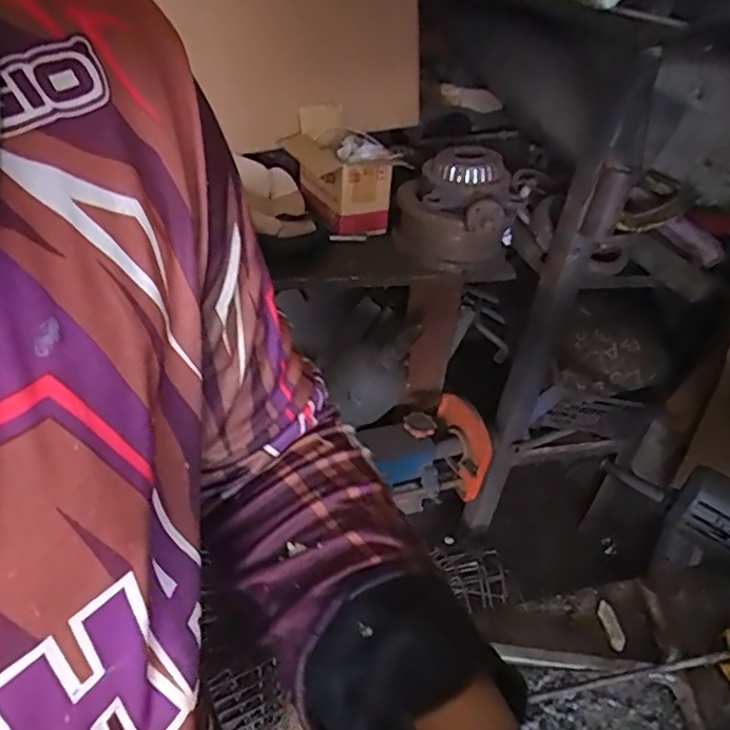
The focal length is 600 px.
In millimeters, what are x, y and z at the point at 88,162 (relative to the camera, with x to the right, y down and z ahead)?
(-82, -60, 180)

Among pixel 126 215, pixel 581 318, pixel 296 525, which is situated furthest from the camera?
pixel 581 318

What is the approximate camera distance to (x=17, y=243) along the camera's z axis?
161mm

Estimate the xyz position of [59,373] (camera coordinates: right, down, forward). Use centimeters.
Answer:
(-8.5, 0.2, 16.8)

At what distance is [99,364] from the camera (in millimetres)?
179

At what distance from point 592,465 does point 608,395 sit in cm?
33.1

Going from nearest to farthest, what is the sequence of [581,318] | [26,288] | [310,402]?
[26,288] → [310,402] → [581,318]

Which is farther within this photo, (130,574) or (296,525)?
(296,525)

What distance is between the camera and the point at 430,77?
161.1 cm

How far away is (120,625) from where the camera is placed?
20.4 centimetres

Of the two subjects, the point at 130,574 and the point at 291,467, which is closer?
the point at 130,574

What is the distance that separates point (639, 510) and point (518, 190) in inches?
33.51

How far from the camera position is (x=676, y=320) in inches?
47.36

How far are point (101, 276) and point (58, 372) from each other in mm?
32

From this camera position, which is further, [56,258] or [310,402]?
[310,402]

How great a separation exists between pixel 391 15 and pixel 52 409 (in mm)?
1260

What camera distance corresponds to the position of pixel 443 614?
0.788 feet

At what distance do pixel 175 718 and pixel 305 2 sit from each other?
4.352ft

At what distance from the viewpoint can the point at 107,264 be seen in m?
0.182

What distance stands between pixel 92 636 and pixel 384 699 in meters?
0.103

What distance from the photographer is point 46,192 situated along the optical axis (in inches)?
6.65

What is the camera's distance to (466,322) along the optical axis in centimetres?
151.3

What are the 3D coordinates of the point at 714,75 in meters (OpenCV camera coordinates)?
(0.622, -0.515, 1.074)
